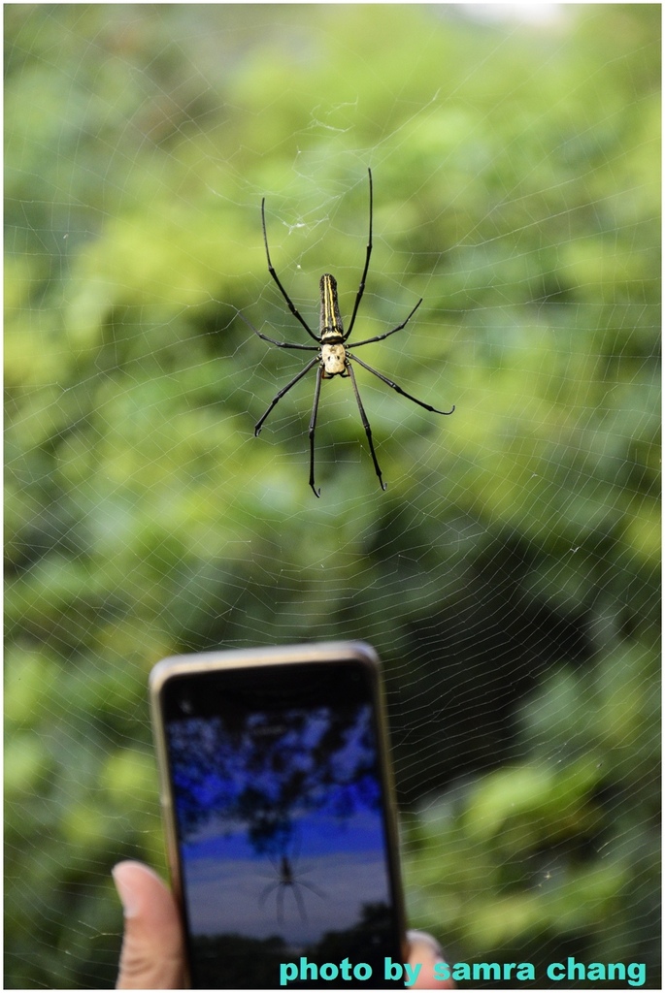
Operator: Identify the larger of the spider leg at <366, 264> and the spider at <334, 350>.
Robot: The spider.
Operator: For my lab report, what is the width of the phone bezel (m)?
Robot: 0.087 m.
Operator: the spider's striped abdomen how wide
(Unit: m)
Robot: 0.007 m.
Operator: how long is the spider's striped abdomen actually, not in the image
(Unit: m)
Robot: 0.027 m.
